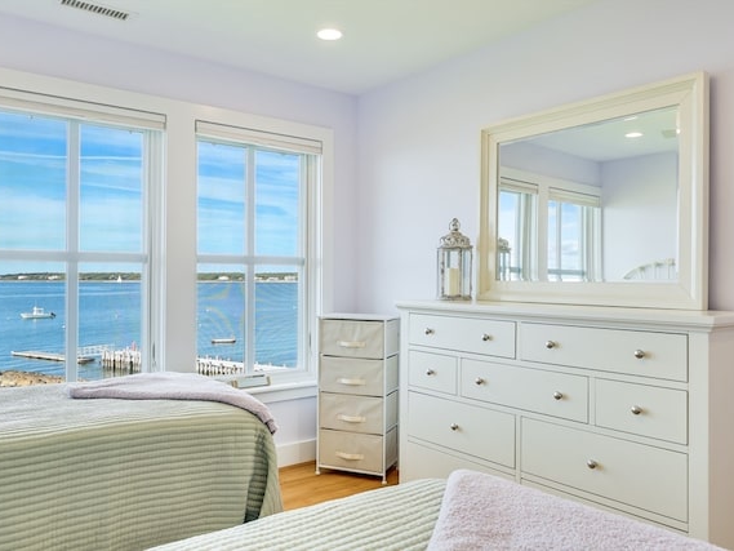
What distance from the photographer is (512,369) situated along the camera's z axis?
2528 millimetres

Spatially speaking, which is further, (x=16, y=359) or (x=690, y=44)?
(x=16, y=359)

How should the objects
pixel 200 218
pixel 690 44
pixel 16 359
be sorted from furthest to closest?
pixel 200 218, pixel 16 359, pixel 690 44

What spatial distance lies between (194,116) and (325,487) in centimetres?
230

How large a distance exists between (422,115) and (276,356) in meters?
1.83

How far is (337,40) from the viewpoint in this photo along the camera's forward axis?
3.18 meters

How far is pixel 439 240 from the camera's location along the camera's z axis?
3558 mm

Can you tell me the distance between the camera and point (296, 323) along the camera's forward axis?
13.1ft

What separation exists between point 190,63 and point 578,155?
2247 mm

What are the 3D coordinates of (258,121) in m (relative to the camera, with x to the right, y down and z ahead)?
(-0.68, -0.97, 3.68)

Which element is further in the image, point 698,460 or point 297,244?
point 297,244

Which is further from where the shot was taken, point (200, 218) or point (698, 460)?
point (200, 218)

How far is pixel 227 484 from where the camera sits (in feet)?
6.79

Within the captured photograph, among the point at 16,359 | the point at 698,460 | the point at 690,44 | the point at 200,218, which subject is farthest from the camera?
the point at 200,218

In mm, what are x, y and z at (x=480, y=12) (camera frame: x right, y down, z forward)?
(544, -1262, 2815)

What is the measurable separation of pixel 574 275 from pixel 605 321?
58 centimetres

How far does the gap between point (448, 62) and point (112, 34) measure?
188 cm

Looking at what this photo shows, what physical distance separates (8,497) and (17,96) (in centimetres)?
206

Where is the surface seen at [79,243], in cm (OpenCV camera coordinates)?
(-157, -18, 316)

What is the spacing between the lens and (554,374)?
2.38 metres

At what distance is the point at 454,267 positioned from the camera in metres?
3.30

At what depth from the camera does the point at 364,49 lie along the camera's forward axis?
3.32m

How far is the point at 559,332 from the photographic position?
7.76 ft
